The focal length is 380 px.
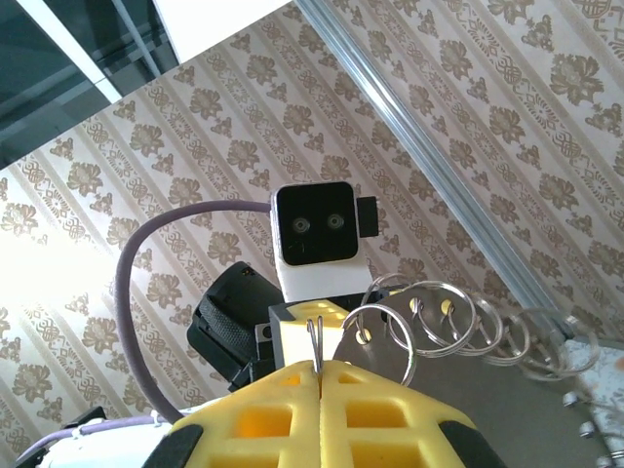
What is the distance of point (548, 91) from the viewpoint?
1.681 feet

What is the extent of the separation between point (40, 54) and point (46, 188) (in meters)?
2.464

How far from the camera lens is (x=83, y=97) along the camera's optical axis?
2.800m

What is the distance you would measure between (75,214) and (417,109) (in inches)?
28.06

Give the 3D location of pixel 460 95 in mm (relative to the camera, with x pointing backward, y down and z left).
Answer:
(-653, -239, -252)

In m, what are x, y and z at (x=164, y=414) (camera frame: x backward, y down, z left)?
(-0.182, 0.087, 0.073)

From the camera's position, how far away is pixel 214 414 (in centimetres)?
6.7

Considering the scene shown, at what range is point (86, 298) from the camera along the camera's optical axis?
0.722m

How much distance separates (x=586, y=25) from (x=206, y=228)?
666 mm

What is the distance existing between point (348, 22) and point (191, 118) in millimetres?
386

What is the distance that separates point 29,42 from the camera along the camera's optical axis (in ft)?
7.918

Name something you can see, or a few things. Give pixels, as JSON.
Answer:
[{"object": "keyring", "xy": [383, 339]}]

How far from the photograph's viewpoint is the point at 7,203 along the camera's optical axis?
72.1 cm

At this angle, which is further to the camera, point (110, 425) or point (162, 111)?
point (162, 111)

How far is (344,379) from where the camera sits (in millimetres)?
81

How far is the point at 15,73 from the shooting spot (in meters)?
2.513

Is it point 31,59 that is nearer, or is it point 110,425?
point 110,425

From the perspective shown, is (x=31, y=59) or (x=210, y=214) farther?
(x=31, y=59)
